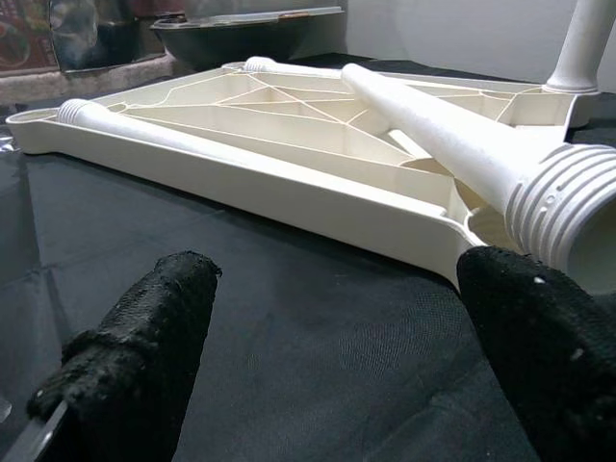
### Is it the case that the point at x=265, y=321 is closer to the camera than the point at x=256, y=182?
Yep.

### Is it the case that the point at x=520, y=185 is closer to the camera than the point at x=229, y=130?
Yep.

### Is it the case that the point at x=306, y=203 is closer to the camera than the point at x=180, y=148?
Yep.

### What is the depth value of the point at x=200, y=208?
0.297 m.

### How far is the point at x=256, y=182 located from the point at x=180, y=148?
0.092 m.

### Let me check the distance from the point at x=520, y=185 to the point at x=265, y=321.
0.127 m.

### Please determine how far apart the point at x=200, y=208 and the point at x=229, y=130 are.
0.130 m.

